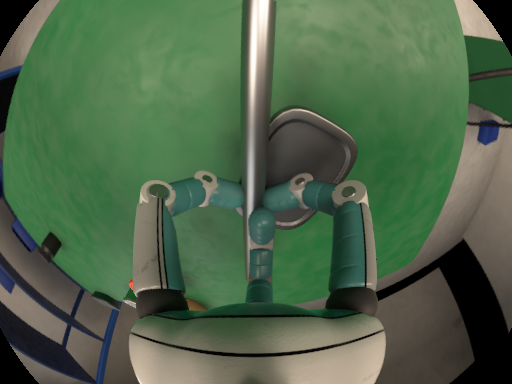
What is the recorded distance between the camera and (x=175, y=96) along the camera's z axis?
0.131 meters

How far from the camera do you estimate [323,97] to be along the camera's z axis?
0.136 meters

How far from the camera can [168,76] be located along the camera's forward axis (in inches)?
4.70

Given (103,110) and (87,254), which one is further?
(87,254)

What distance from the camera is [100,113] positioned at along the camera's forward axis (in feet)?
0.419

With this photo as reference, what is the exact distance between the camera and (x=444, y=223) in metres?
1.715

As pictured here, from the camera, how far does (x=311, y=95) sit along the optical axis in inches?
5.32

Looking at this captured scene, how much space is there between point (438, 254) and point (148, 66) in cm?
566.2

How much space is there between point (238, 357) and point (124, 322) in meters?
5.150

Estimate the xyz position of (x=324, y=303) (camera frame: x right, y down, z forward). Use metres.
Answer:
(1.425, 2.319, 2.927)

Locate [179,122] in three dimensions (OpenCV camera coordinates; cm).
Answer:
(-7.3, -6.6, 14.7)

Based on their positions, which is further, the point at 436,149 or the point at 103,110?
the point at 436,149

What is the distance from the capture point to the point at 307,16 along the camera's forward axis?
0.090 m

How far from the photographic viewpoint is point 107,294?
21.45 inches

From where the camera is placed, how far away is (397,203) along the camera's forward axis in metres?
0.215

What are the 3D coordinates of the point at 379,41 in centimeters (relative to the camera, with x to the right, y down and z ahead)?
(12.1, -14.8, 9.4)

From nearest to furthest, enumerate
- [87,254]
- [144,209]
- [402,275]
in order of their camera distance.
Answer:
[144,209] < [87,254] < [402,275]

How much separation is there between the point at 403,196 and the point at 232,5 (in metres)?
0.324

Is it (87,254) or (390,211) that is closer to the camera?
(390,211)

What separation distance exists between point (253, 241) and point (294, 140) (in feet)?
0.239

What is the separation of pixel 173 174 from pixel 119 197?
107 mm

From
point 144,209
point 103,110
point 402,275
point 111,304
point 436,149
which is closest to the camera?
point 144,209

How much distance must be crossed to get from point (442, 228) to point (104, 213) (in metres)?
3.995
